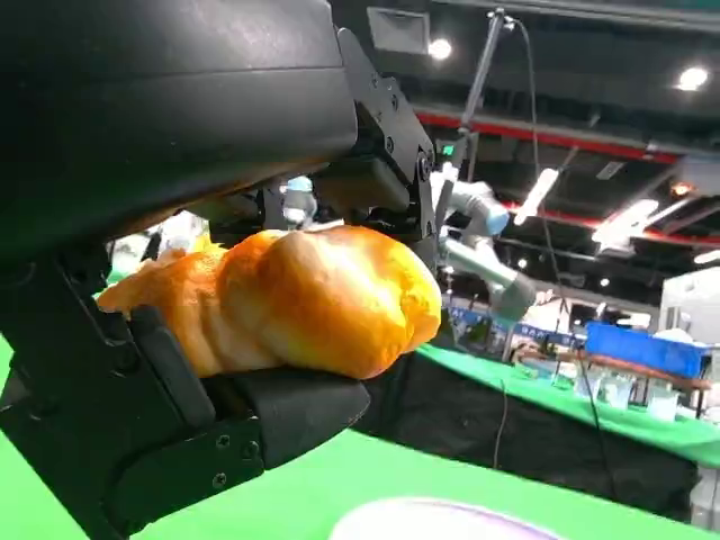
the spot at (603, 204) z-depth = 6.04 meters
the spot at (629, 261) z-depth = 6.19 meters
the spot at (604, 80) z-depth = 3.93 meters
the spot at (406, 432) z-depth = 0.96 meters
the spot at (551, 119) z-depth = 4.68 meters
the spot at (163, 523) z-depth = 0.24 meters
